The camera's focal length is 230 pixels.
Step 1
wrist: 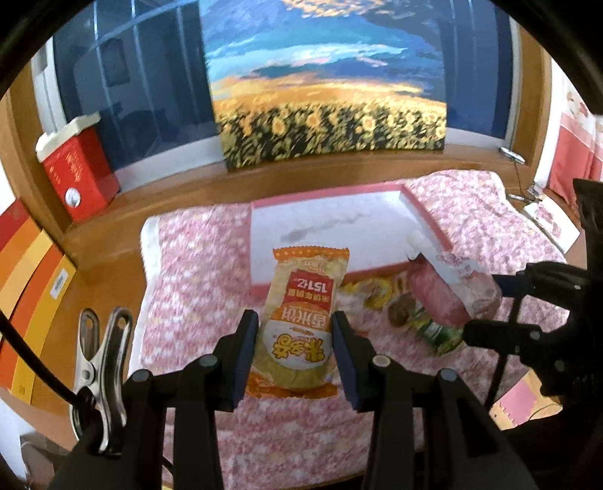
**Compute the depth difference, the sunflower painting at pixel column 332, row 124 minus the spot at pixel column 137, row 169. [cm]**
-6.3

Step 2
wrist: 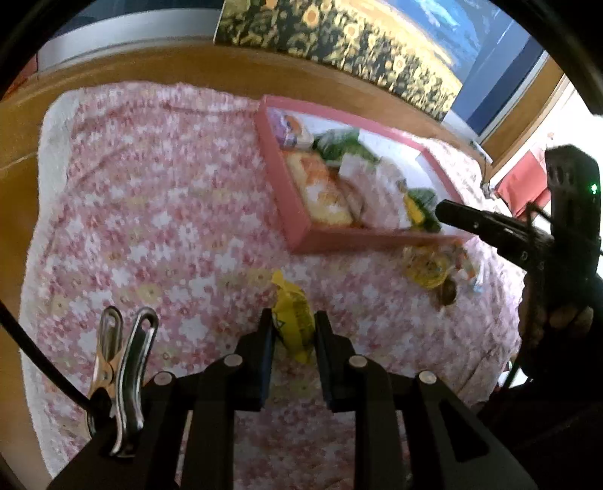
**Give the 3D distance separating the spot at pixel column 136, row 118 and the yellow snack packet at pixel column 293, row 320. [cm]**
21.0

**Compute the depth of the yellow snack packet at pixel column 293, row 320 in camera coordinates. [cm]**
10.4

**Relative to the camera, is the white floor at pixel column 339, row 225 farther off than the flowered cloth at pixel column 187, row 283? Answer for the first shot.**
yes

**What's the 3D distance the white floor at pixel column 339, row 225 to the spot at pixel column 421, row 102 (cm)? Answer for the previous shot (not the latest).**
34.2

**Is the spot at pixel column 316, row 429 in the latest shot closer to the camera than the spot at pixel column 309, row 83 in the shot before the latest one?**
yes

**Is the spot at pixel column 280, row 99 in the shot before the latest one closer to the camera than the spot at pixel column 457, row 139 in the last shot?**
yes

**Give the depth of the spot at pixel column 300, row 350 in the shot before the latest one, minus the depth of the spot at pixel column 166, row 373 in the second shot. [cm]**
3.9

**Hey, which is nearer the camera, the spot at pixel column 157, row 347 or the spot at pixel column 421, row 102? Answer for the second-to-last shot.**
spot at pixel column 157, row 347

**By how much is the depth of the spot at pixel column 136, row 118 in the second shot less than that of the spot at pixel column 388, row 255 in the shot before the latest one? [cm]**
16.9

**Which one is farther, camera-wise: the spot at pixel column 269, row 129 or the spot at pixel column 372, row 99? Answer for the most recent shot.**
spot at pixel column 372, row 99

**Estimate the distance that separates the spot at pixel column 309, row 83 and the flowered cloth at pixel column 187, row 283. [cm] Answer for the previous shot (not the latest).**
37.9

